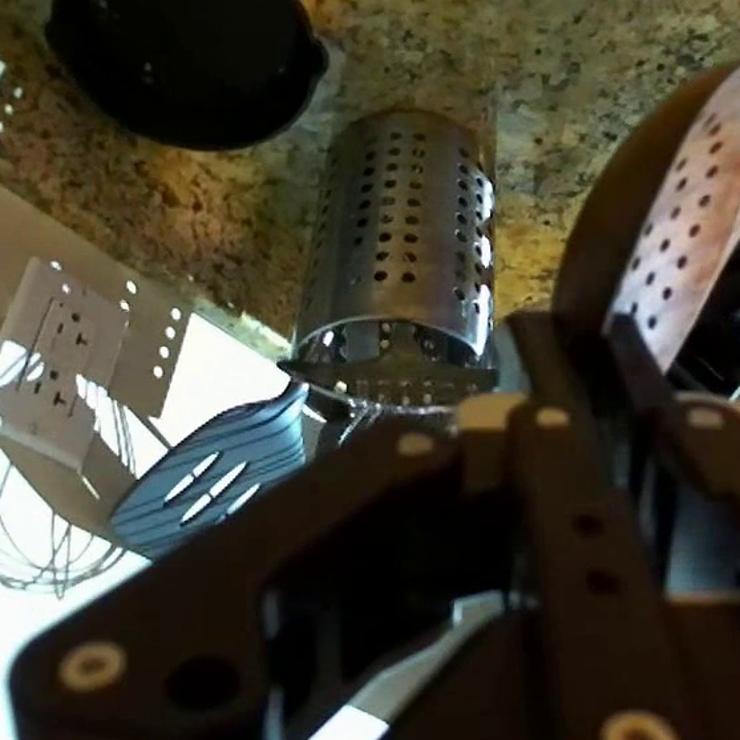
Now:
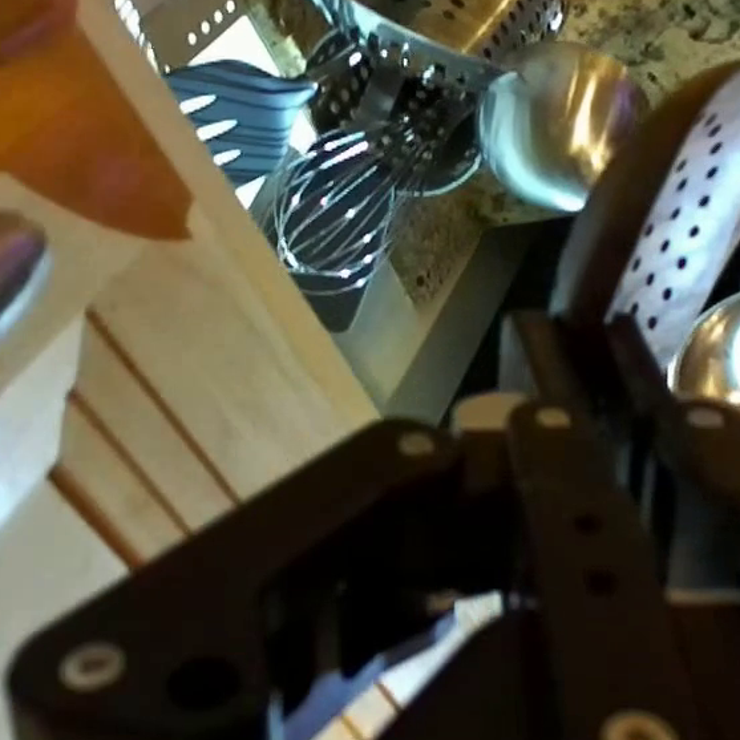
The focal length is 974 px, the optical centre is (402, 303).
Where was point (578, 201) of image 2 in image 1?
hidden
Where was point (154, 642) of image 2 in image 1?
on the gripper
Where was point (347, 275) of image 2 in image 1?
hidden
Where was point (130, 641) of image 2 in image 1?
on the gripper
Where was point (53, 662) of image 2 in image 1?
on the gripper
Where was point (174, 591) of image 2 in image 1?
on the gripper
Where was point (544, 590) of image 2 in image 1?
on the gripper
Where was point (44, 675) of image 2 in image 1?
on the gripper
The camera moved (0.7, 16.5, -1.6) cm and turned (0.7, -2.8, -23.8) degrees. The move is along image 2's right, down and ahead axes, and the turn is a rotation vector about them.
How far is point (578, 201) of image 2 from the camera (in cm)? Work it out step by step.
Match in image 1: hidden, so can't triangulate
Depth ≈ 51.5 cm
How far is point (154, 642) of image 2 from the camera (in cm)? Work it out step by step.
Match in image 1: it moves with the camera, so can't triangulate
Depth ≈ 8.6 cm
